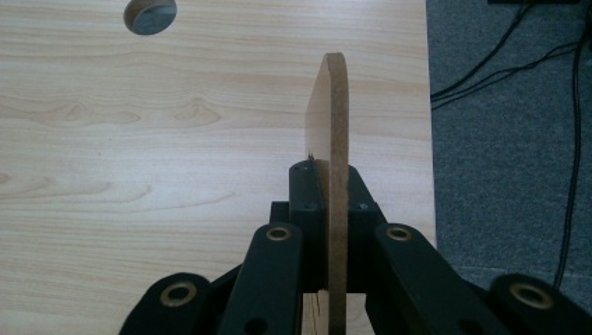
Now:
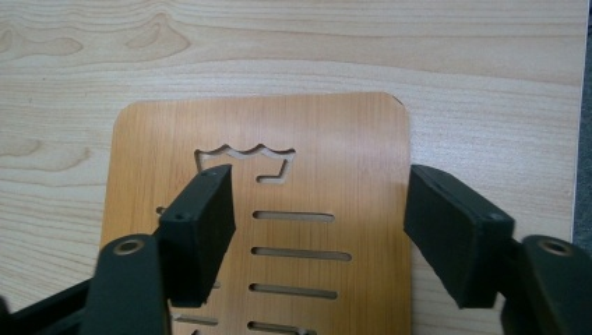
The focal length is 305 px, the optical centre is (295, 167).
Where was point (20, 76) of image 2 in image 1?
[89, 137]
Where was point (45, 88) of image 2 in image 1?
[111, 146]
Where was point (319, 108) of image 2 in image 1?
[304, 155]
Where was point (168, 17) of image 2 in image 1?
[203, 100]
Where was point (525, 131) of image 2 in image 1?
[409, 164]
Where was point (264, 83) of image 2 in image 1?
[271, 141]
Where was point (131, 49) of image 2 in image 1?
[178, 120]
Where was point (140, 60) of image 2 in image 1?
[185, 127]
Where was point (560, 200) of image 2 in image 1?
[427, 196]
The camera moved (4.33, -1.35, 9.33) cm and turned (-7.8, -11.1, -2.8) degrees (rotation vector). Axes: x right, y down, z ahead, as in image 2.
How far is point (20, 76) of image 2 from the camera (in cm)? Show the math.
In image 1: (89, 137)
Lens distortion: small
Corrected for the turn = (89, 137) rotated by (7.8, 11.1, 2.8) degrees = (165, 91)
Shift in x = 165 − 20 = 145 px
Pixels from centre = 165 − 295 = -130 px
Depth = (focal length × move right − pixels from centre × move ahead) ÷ shift = (305 × 4.33 − (-130) × 9.33) ÷ 145 = (1320.65 − (-1212.9)) ÷ 145 = 2533.55 ÷ 145 = 17.5 cm
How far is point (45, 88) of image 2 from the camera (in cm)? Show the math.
In image 1: (111, 146)
Lens distortion: small
Corrected for the turn = (111, 146) rotated by (7.8, 11.1, 2.8) degrees = (183, 100)
Shift in x = 183 − 45 = 138 px
Pixels from centre = 183 − 295 = -112 px
Depth = (focal length × move right − pixels from centre × move ahead) ÷ shift = (305 × 4.33 − (-112) × 9.33) ÷ 138 = (1320.65 − (-1044.96)) ÷ 138 = 2365.61 ÷ 138 = 17.1 cm
